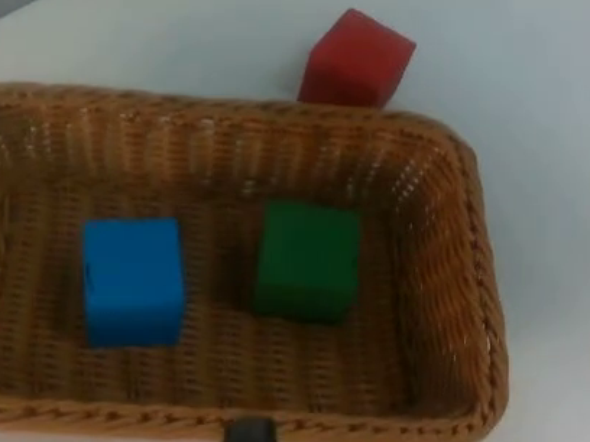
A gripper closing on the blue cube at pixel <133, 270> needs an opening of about 0.048 meters.
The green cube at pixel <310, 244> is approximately 0.050 meters in width.
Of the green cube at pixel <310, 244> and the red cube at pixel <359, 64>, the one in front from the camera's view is the green cube.
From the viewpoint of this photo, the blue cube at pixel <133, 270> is 0.437 meters away.
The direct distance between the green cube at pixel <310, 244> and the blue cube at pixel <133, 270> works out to 0.092 meters.
